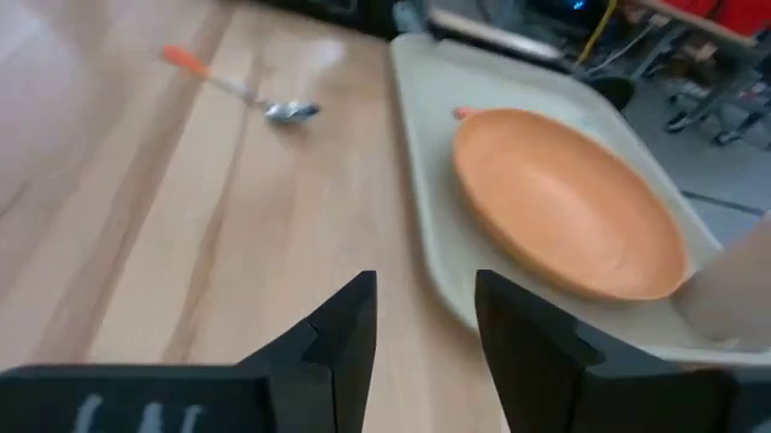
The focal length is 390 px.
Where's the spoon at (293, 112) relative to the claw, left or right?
left
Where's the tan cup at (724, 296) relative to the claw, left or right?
right
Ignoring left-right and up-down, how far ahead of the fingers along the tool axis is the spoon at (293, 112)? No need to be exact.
26 cm
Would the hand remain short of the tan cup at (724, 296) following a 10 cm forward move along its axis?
yes
